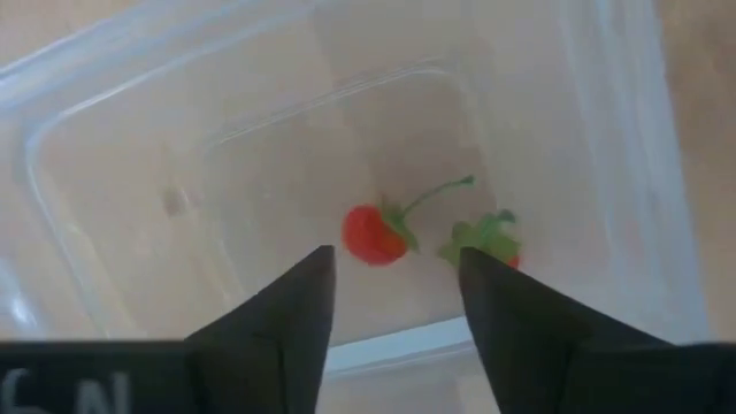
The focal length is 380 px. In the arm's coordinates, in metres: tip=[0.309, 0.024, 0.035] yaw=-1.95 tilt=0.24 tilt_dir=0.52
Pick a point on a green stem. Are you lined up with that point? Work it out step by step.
Green stem: at (468, 179)
Spot straight below the gripper: (414, 232)
Offset right in the image ≈ 0.020 m
Offset up in the image ≈ 0.021 m
Image right, in the arm's axes = (cos(yaw), sin(yaw)) = (cos(-1.95), sin(-1.95)) = (-0.370, -0.929)
Image up, in the arm's axes = (-sin(yaw), cos(yaw)) = (0.929, -0.370)
Move = offset right * image right + offset up * image up = 0.020 * (-0.370, -0.929) + 0.021 * (0.929, -0.370) = (0.012, -0.026) m
New position = tip + move = (0.309, 0.024) + (0.012, -0.026) = (0.321, -0.002) m
Distance to move = sqrt(0.012^2 + (-0.026)^2) = 0.029 m
Lined up (within 0.02 m)? 0.029 >= 0.02, so no
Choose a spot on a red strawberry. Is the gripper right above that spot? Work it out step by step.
Red strawberry: at (380, 239)
Spot straight below the gripper: (414, 232)
Offset right in the image ≈ -0.013 m
Offset up in the image ≈ -0.003 m
Image right, in the arm's axes = (cos(yaw), sin(yaw)) = (cos(-1.95), sin(-1.95)) = (-0.370, -0.929)
Image up, in the arm's axes = (-sin(yaw), cos(yaw)) = (0.929, -0.370)
Move = offset right * image right + offset up * image up = -0.013 * (-0.370, -0.929) + (-0.003) * (0.929, -0.370) = (0.002, 0.013) m
New position = tip + move = (0.309, 0.024) + (0.002, 0.013) = (0.311, 0.037) m
Distance to move = sqrt(0.002^2 + 0.013^2) = 0.013 m
Lined up (within 0.02 m)? 0.013 < 0.02, so yes
